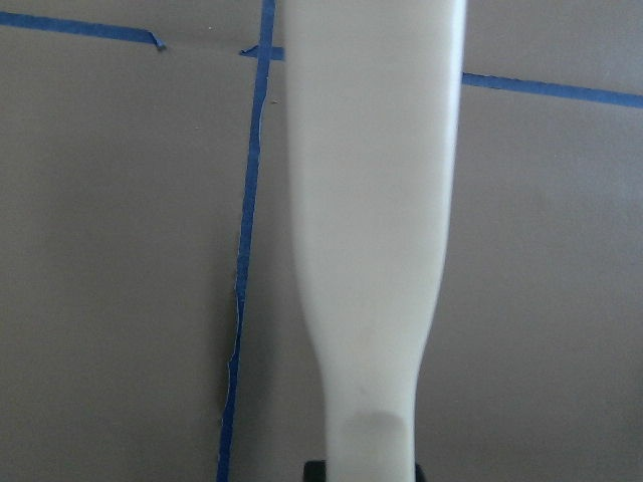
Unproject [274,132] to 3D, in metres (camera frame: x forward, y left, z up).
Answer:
(0.377, 0.039, 0.087)

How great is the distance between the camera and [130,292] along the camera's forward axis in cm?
38.6

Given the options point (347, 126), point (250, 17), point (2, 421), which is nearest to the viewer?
point (347, 126)

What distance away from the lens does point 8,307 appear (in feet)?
1.247

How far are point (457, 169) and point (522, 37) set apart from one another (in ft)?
0.387

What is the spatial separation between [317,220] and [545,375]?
0.363 meters

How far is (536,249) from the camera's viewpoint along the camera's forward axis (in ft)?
1.324

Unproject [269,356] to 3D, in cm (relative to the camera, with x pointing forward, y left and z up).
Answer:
(40.1, 4.6, -10.1)

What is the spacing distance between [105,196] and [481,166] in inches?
12.20

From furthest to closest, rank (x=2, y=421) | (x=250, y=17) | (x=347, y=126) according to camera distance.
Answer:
(x=2, y=421) → (x=250, y=17) → (x=347, y=126)

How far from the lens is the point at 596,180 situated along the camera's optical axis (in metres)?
0.399

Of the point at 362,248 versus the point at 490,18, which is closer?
the point at 362,248

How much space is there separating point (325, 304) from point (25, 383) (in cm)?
36.1

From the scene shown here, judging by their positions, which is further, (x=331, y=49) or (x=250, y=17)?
(x=250, y=17)

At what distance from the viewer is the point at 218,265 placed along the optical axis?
38.8 centimetres

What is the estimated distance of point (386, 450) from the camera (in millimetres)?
145

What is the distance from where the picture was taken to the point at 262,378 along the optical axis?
403 mm

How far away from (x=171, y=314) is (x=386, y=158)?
0.301m

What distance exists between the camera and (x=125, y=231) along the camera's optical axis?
37.9 centimetres

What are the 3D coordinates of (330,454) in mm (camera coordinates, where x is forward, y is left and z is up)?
(151, -2, -70)

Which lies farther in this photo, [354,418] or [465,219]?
[465,219]

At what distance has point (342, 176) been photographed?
0.144 metres

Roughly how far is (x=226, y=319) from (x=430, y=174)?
0.284 meters
